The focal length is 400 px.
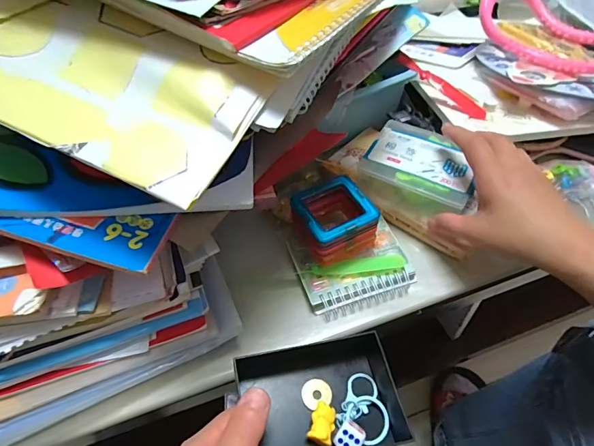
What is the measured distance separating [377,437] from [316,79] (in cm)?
24.7

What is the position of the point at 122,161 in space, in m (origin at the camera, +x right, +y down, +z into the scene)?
(-0.095, -0.034, 0.219)

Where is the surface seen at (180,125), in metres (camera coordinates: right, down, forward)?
(-0.067, -0.056, 0.232)

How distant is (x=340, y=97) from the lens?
42.5 cm

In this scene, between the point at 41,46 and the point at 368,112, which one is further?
the point at 368,112

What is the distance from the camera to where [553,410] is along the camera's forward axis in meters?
0.361

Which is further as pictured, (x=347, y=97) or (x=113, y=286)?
(x=347, y=97)

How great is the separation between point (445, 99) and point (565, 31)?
0.591 ft

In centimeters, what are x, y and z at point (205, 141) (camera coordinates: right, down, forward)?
(-5.2, -4.7, 22.9)

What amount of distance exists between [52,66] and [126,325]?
191 millimetres

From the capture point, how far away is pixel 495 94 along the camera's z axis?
0.476 m

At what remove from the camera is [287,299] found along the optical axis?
38.5cm

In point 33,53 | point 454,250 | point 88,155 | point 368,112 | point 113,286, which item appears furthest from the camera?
point 368,112

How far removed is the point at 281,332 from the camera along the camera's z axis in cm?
36.5

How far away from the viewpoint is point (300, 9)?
27.3 centimetres

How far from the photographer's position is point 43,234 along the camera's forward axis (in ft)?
0.853

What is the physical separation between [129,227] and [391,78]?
0.344 meters

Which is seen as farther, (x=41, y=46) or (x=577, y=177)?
(x=577, y=177)

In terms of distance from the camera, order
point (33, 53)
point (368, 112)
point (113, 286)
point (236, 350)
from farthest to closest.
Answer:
point (368, 112)
point (236, 350)
point (113, 286)
point (33, 53)

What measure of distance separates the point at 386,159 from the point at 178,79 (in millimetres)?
230

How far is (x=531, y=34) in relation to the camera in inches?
19.69

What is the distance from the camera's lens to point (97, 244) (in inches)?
10.25

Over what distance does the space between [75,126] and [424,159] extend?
12.10 inches
